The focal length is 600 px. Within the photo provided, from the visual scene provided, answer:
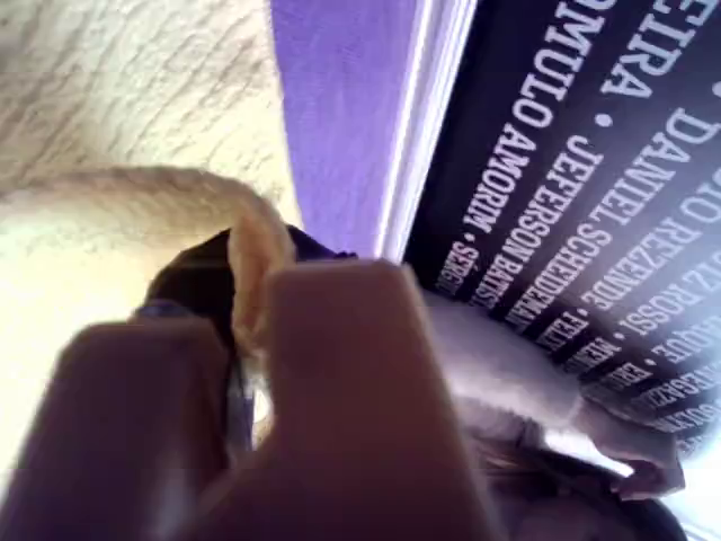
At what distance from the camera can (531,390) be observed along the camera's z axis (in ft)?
2.156
